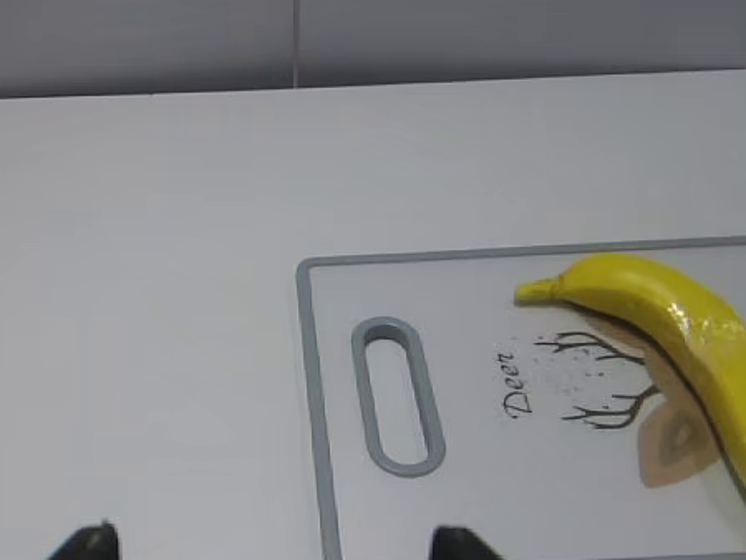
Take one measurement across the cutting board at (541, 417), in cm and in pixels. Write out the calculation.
Actual size ≈ 20.2 cm
Edge pixels: (311, 428), (700, 410)
Apparent size = √((700 − 311)² + (428 − 410)²) = 389 px
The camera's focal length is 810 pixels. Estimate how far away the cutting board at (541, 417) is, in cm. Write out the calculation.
Depth = focal length × actual size / apparent size = 810 × 20.2 / 389 = 42.1 cm
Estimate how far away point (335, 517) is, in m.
0.396
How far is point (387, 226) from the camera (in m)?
0.549
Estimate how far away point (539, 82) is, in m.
0.662
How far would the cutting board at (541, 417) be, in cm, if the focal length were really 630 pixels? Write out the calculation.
Depth = focal length × actual size / apparent size = 630 × 20.2 / 389 = 32.7 cm
